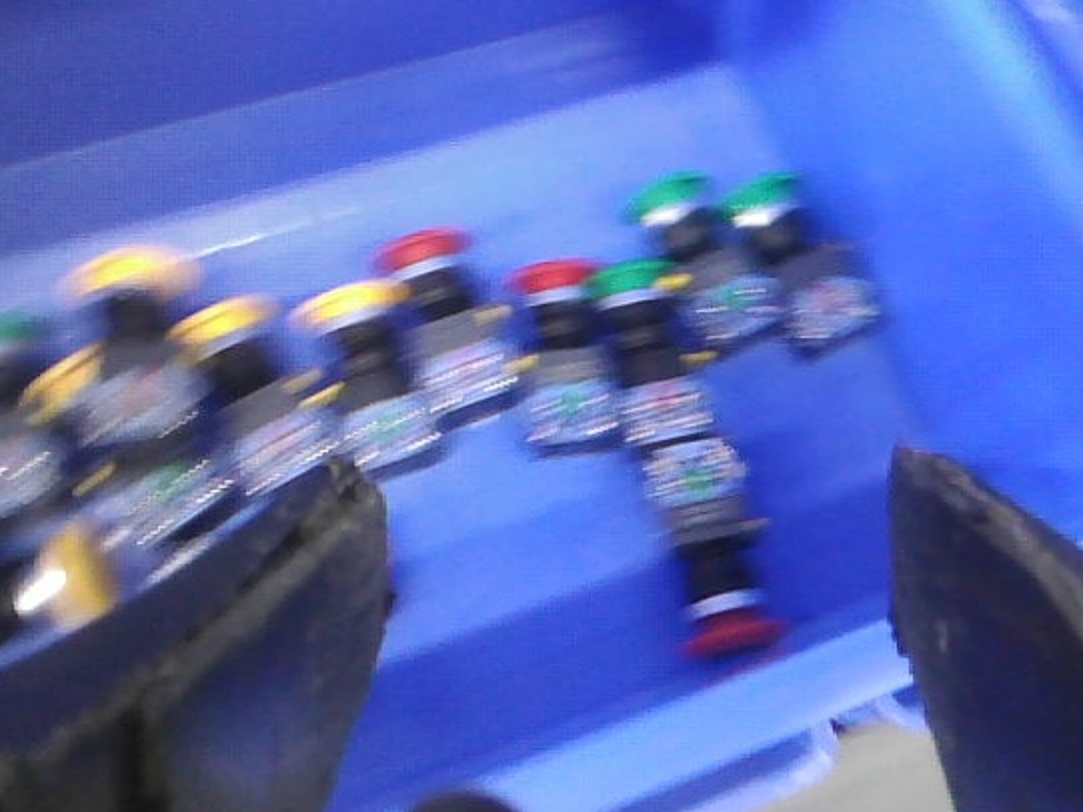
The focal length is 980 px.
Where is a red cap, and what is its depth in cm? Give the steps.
Position in the image: (429, 243)
Opposite edges: (374, 261), (464, 233)
Apparent size = sqrt((464 - 374)^2 + (261 - 233)^2) = 94 px
True size: about 3.8 cm
Distance = focal length * true size / apparent size = 980 * 3.8 / 94 = 39.6 cm
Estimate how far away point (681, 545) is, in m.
0.364
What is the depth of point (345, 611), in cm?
10.1
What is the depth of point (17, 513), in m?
0.350
